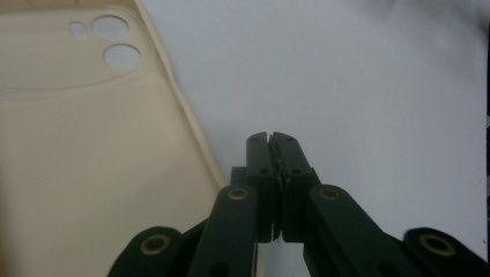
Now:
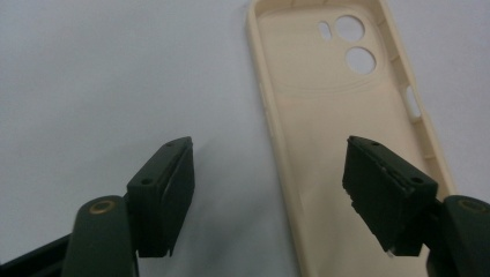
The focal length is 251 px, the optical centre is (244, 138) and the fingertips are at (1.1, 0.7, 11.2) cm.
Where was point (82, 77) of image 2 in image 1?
out of view
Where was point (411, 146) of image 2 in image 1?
[182, 134]
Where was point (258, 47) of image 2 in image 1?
out of view
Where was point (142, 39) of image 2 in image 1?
out of view
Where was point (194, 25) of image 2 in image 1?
out of view
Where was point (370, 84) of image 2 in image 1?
[133, 78]
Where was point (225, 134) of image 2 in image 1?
out of view
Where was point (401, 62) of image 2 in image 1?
[159, 54]
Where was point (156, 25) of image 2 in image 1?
out of view
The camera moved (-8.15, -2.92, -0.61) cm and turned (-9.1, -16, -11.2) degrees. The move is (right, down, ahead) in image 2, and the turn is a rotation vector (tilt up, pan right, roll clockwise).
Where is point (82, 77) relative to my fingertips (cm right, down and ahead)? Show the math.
Same point in image 1: out of view, so can't triangulate
Depth by eye ≈ 11.9 cm
Right of the camera = (x - centre x) * depth / focal length = (82 - 244) * 11.9 / 251 = -7.7 cm
Down from the camera = (y - centre y) * depth / focal length = (77 - 138) * 11.9 / 251 = -2.9 cm
From the fingertips = (right, down, depth) - fingertips = (-7.7, -2.9, 11.9) - (1.1, 0.7, 11.2) = (-8.8, -3.6, 0.7) cm
Between the fingers? no
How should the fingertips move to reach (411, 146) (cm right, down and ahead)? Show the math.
Same point in image 1: (182, 134)
Lens distortion: small
With the camera's turn undone = (182, 134) rotated by (9.1, 16, 11.2) degrees = (258, 89)
Shift in x = 258 - 411 = -153 px
Pixels from centre = 258 - 244 = 14 px
Depth = (focal length * move right - pixels from centre * move ahead) / shift = (251 * (-8.15) - 14 * (-0.61)) / (-153) = (-2045.65 - (-8.54)) / (-153) = -2037.11 / (-153) = 13.3 cm
Right of the camera ≈ 9.0 cm
Down from the camera ≈ 0.4 cm
From the fingertips = (right, down, depth) - fingertips = (9.0, 0.4, 13.3) - (1.1, 0.7, 11.2) = (7.9, -0.3, 2.1) cm
Between the fingers? no
